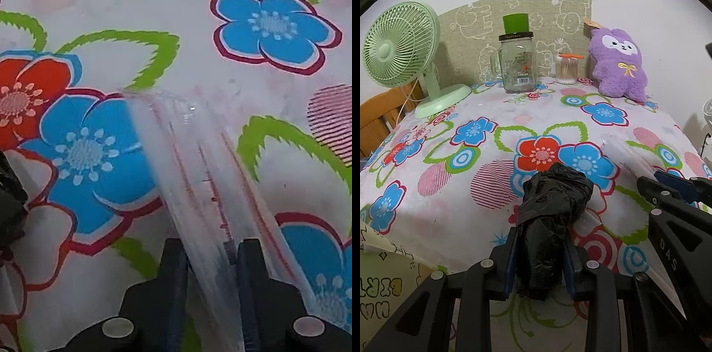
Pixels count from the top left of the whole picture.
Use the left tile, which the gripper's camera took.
Input: Is the surface at (322, 338) more in the foreground than the surface at (119, 225)?
a) Yes
b) No
Output: a)
Input: Quick one: how much further out is the surface at (167, 5) than the surface at (161, 120)?
a) 4cm
b) 7cm
Output: b)
Input: Estimate the true distance between the surface at (119, 225) and the surface at (161, 120).
a) 5cm
b) 2cm
Output: a)
Input: From the camera, how far is the surface at (267, 73)?
a) 7cm
b) 34cm
c) 20cm
d) 12cm
Output: c)
Input: Can you tell how far the surface at (235, 98) is from the camera?
a) 3cm
b) 11cm
c) 6cm
d) 19cm
Output: d)
Input: Let me know the depth of the surface at (216, 3).
a) 24cm
b) 12cm
Output: a)
Input: What's the distance between the surface at (216, 3) and the surface at (322, 338)?
a) 99cm
b) 60cm
c) 22cm
d) 36cm
Output: c)
